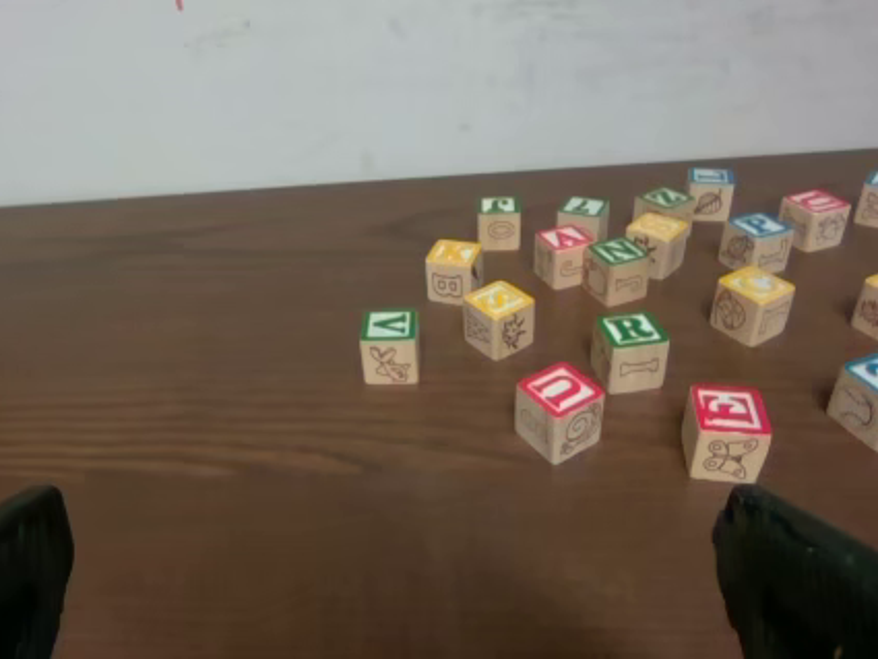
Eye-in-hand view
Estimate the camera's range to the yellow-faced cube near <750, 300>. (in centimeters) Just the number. 36.3
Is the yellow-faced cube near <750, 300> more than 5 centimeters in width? no
